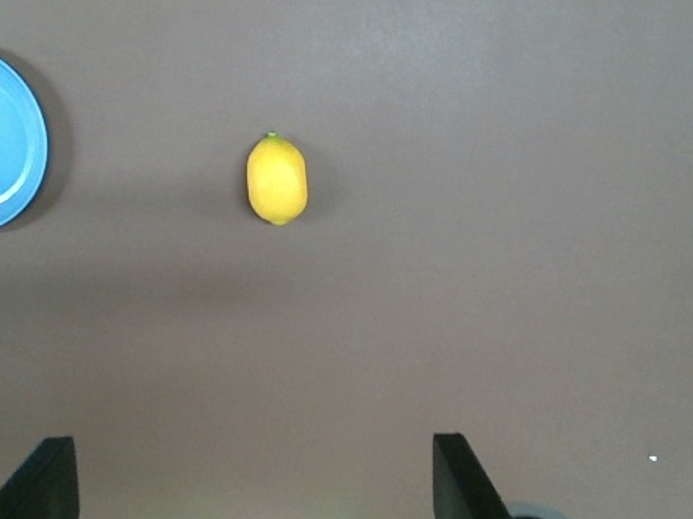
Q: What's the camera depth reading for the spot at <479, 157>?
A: Approximately 641 millimetres
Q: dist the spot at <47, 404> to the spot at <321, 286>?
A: Approximately 349 millimetres
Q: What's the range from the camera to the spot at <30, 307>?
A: Approximately 655 millimetres
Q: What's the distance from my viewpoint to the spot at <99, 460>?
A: Approximately 708 millimetres
